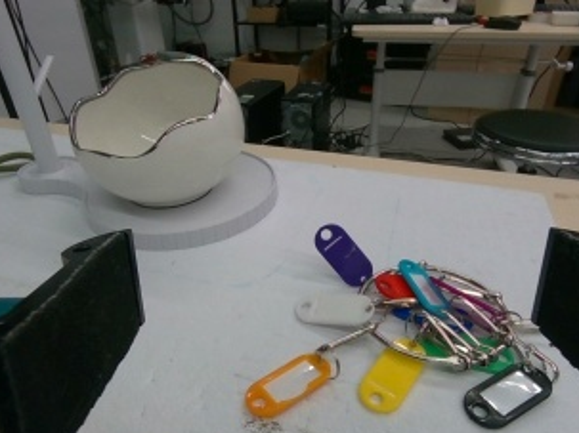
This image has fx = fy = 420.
Is a small cleared corner of the counter enough for the white bowl at pixel (167, 90) if it's enough for the orange tag at pixel (302, 376)?
a. no b. yes
=> a
Splitting the image down the middle and listing items per half, on which half's list, left or right, does the yellow tag at pixel (388, 380) appear?
a. left b. right
=> b
